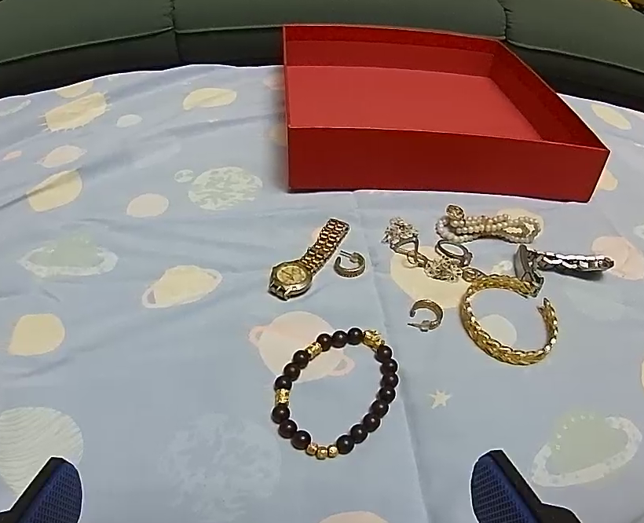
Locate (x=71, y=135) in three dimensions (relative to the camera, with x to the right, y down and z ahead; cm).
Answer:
(-22.6, -12.3, 39.6)

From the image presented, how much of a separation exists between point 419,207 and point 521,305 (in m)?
0.098

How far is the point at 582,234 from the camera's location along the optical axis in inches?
12.56

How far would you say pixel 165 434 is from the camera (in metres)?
0.200

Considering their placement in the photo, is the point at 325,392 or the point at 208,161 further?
the point at 208,161

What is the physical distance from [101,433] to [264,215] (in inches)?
6.77

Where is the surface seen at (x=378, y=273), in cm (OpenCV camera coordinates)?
(3.2, 0.7, 27.9)

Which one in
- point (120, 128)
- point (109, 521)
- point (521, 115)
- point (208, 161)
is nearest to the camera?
point (109, 521)

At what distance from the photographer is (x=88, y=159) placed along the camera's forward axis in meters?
0.366

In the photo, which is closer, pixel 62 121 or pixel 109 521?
pixel 109 521

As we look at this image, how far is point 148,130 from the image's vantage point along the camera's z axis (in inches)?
15.63

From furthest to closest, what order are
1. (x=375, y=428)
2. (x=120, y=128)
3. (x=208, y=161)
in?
(x=120, y=128) → (x=208, y=161) → (x=375, y=428)

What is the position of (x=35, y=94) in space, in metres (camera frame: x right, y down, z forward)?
(-0.323, -0.206, 0.472)

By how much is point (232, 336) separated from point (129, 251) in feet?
0.318

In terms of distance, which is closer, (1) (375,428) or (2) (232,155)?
(1) (375,428)

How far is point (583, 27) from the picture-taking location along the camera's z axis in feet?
3.040

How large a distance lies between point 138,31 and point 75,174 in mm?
715

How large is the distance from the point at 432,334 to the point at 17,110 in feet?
1.577

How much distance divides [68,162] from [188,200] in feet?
0.434

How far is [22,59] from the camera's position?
0.882m

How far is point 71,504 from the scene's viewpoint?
0.094m

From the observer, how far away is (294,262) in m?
0.279

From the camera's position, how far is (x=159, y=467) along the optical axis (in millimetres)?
188
